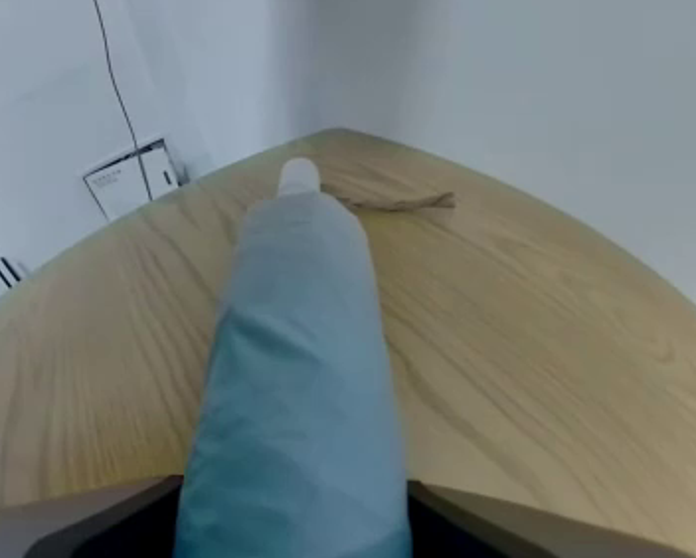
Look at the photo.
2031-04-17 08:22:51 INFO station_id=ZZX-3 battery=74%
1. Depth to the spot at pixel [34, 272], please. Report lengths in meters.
Estimated at 0.222 m.
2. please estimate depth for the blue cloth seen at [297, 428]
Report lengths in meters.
Roughly 0.059 m from the viewpoint.
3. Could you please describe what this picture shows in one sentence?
A long, blue, fabric-like object with a white tip is in the foreground over a light brown tabletop, with pale walls and a dark cable behind.
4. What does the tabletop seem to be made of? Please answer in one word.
Wood
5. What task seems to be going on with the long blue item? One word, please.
Grasping
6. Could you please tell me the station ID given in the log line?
ZZX-3
